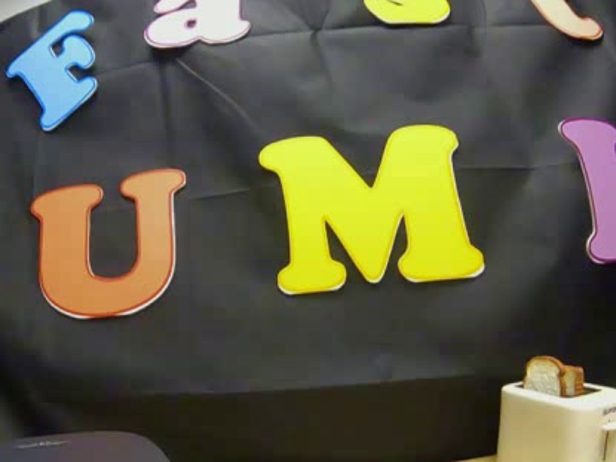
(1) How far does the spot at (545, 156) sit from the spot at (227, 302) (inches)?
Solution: I get 25.0in.
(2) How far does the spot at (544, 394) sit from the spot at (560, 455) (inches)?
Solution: I get 3.8in.
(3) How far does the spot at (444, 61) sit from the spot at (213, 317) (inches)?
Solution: I get 26.4in.
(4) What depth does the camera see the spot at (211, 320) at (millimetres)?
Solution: Somewhere near 730mm.
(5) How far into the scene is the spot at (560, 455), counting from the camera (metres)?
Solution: Roughly 0.472m from the viewpoint.
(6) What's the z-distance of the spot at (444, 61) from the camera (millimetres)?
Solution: The spot at (444, 61) sits about 804mm away.
